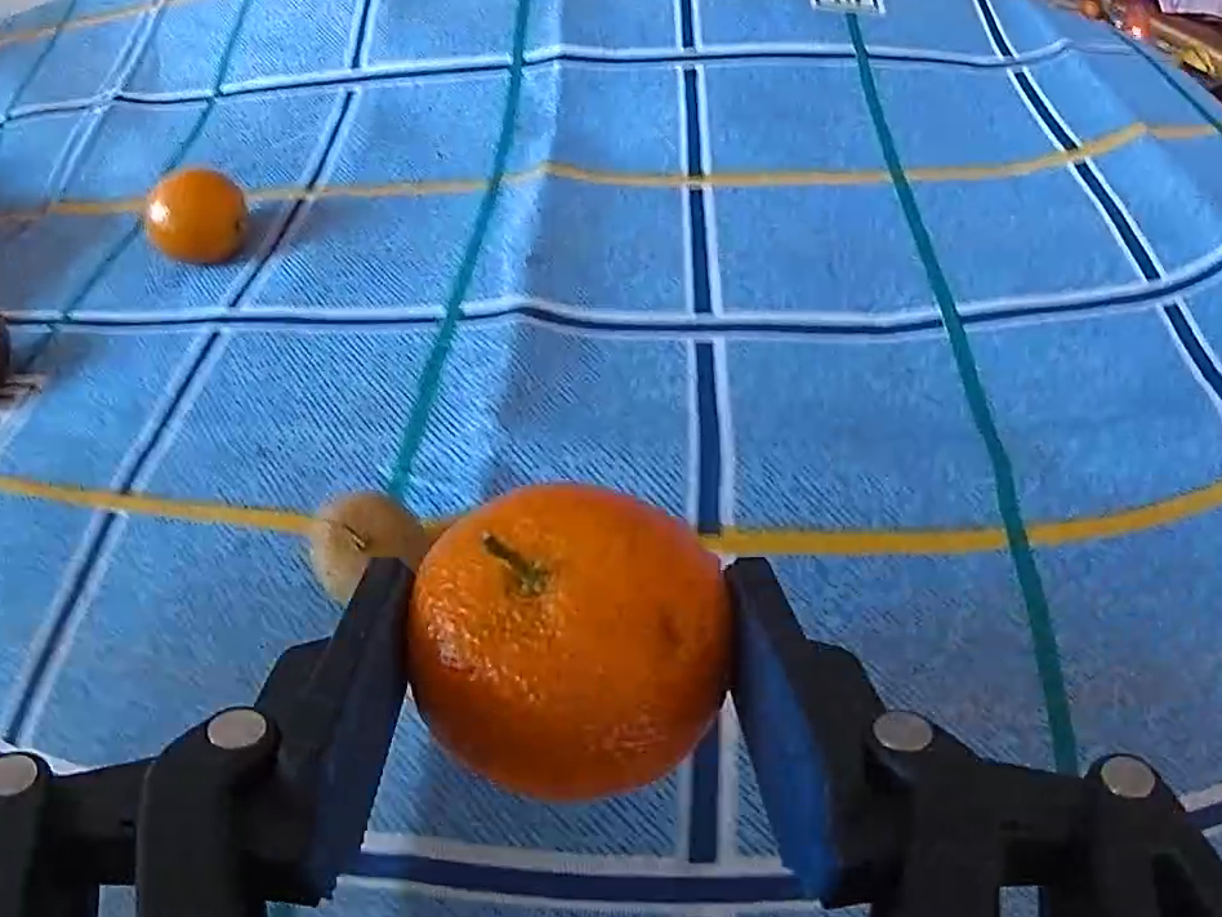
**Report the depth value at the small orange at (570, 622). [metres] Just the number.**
0.094

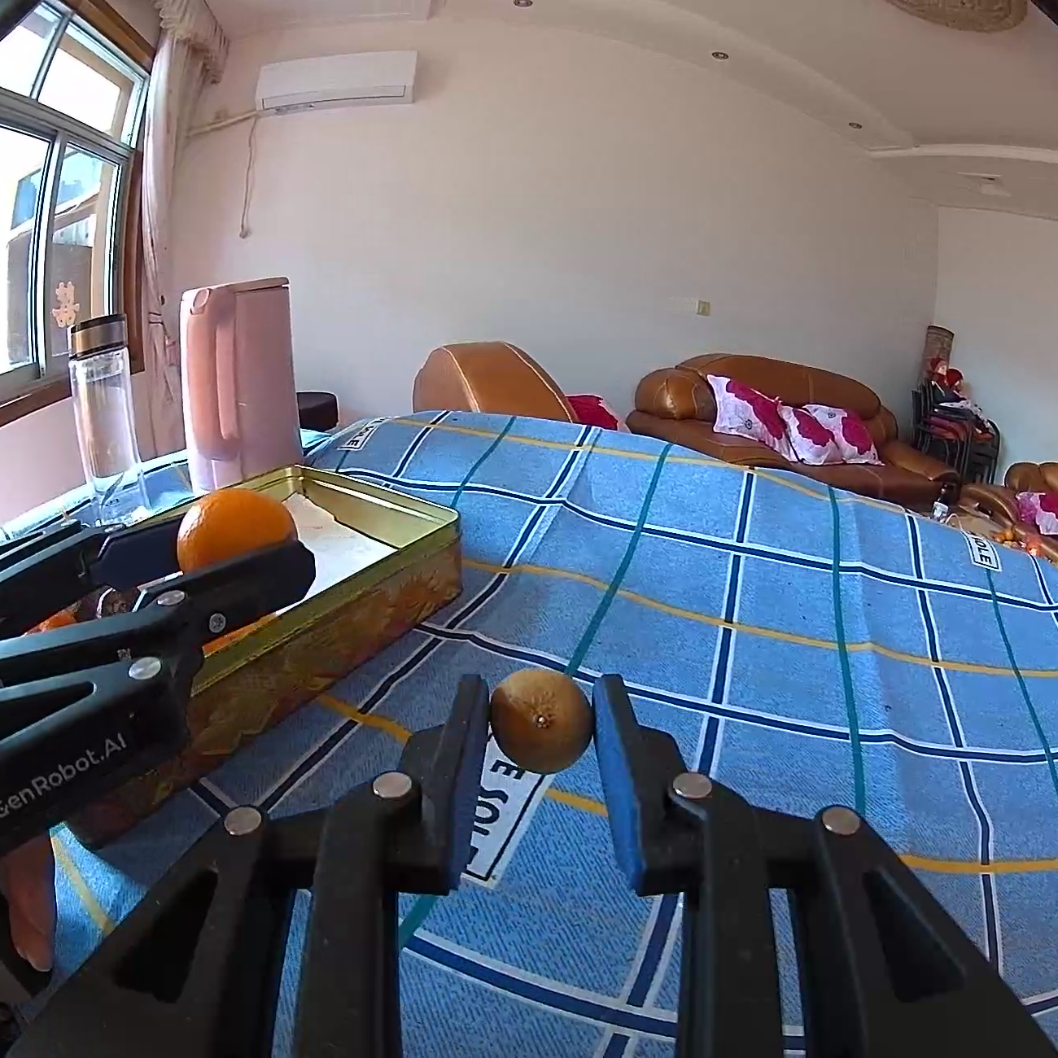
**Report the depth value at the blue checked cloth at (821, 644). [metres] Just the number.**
0.272

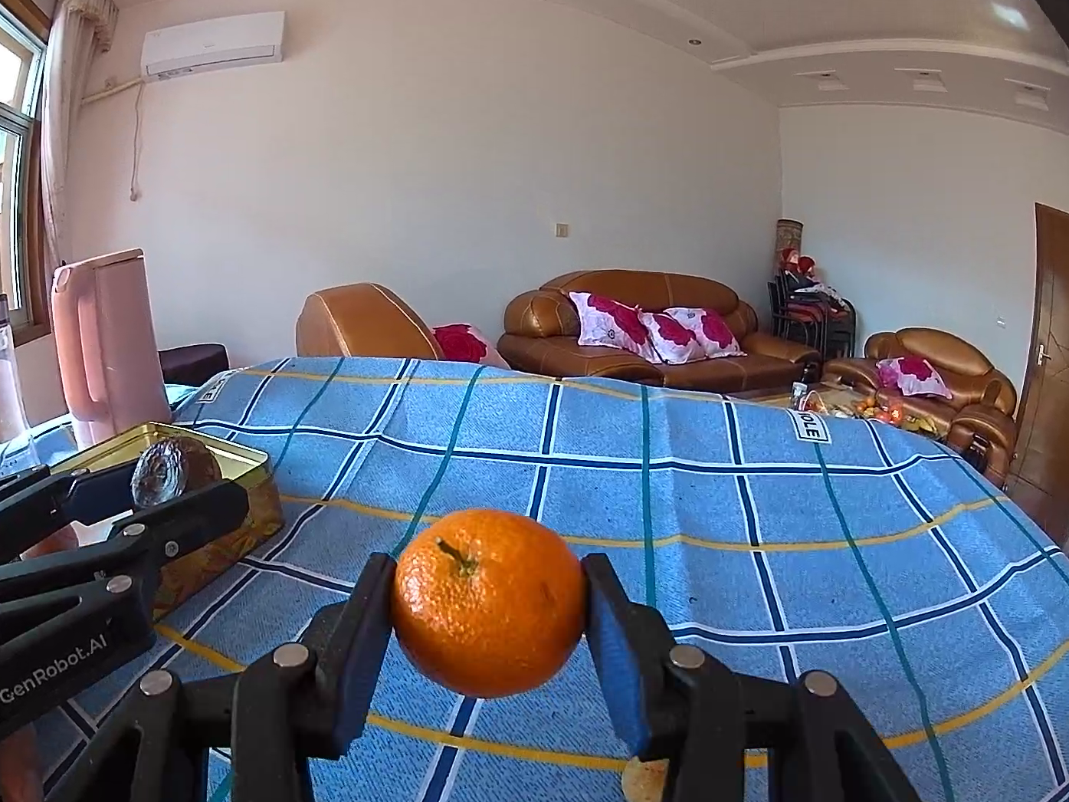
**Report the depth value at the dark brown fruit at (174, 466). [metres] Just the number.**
0.139

